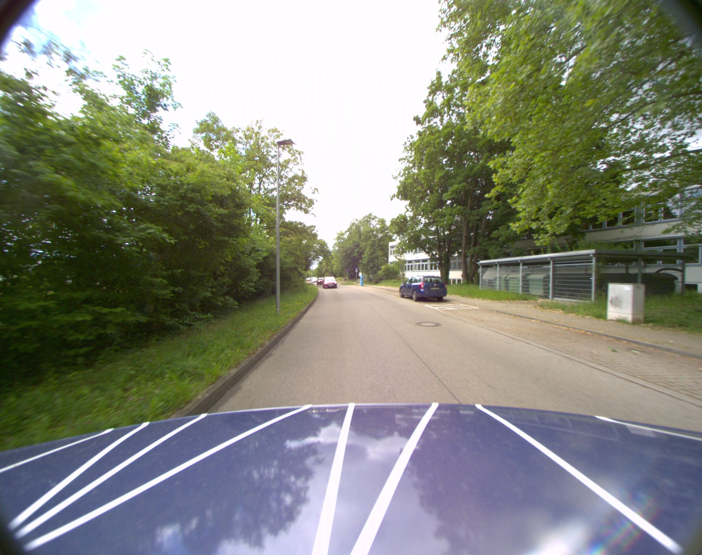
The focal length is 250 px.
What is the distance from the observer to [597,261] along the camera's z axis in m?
11.9

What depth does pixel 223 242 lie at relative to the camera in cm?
746

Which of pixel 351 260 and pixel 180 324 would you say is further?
pixel 351 260

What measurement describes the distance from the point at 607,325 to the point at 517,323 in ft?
7.18

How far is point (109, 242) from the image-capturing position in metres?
3.84

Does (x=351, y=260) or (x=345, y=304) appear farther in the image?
(x=351, y=260)

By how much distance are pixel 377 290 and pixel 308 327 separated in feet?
70.0

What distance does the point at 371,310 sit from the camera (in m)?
12.1

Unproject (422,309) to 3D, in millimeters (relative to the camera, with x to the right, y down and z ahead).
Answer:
(3476, 1428, 12221)

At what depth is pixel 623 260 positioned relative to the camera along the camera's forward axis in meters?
10.8

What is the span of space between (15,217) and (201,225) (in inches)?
105

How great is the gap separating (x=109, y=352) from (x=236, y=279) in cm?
560

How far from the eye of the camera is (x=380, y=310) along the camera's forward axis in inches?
476

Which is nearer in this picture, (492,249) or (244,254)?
(244,254)

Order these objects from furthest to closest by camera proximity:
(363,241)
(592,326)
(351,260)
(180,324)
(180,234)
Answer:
(363,241)
(351,260)
(592,326)
(180,324)
(180,234)

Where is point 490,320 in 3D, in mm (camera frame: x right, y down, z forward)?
(4938, 1452, 8804)

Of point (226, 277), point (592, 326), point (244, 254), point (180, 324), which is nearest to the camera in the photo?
point (180, 324)

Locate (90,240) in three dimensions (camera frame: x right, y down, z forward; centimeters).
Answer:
(-434, -66, 409)

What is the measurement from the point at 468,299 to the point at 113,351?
16.1 metres

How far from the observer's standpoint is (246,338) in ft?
18.7

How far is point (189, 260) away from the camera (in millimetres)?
6495

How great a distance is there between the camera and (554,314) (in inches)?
377

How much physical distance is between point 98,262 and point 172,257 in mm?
2199
